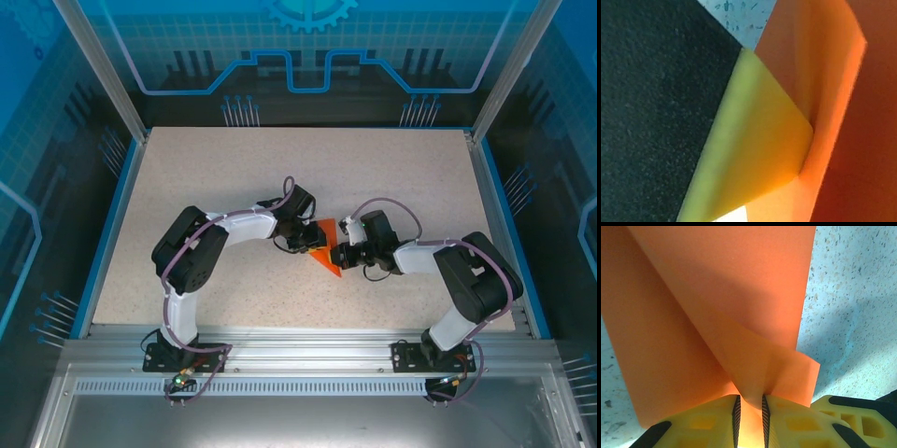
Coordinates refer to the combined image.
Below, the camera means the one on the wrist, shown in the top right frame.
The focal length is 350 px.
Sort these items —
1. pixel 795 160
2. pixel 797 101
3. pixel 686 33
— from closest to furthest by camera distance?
1. pixel 686 33
2. pixel 795 160
3. pixel 797 101

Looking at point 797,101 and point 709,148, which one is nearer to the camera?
point 709,148

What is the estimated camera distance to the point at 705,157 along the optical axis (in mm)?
64

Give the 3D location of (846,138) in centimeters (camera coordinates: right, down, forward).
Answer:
(2.9, 0.8, 10.5)

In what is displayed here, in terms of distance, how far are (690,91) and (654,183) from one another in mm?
17

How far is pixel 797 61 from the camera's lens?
0.124m

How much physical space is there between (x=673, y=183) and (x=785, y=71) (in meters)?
0.077

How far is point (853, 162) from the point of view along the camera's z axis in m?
0.101

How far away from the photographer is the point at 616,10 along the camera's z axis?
0.057 meters

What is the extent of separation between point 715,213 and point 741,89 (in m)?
0.024

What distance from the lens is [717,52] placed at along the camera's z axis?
0.061 metres

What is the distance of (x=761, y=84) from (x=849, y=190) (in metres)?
0.051

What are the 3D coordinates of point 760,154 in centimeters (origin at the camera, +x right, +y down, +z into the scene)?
(0.2, 0.9, 7.2)

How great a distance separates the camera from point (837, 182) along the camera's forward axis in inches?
3.96

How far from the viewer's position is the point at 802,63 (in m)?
0.116

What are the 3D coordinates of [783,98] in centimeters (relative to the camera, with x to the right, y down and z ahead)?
(0.7, -0.3, 7.1)

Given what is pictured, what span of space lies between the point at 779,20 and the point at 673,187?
0.092m

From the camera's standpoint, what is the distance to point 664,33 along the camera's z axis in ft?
0.194

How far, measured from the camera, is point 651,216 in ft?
0.207

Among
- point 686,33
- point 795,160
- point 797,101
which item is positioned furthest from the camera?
point 797,101

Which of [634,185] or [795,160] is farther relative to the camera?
[795,160]

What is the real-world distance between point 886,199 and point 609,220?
6.8cm

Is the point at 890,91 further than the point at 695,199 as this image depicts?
Yes
